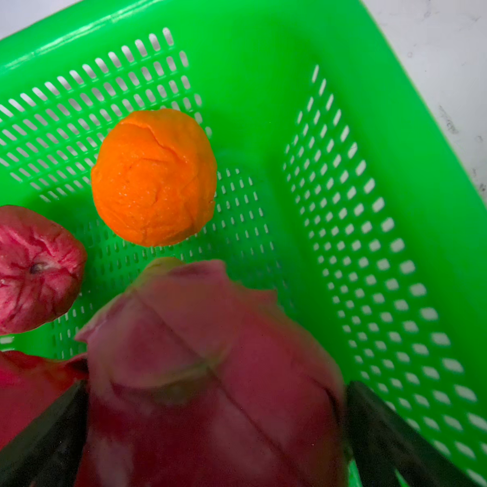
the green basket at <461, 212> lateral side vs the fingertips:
right
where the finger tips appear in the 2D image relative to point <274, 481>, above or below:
above
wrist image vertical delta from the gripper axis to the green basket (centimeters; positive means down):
-6.0
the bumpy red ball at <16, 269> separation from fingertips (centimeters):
12.7
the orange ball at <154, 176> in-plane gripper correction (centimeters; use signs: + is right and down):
(-3.1, -5.5)
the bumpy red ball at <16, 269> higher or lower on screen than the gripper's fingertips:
higher
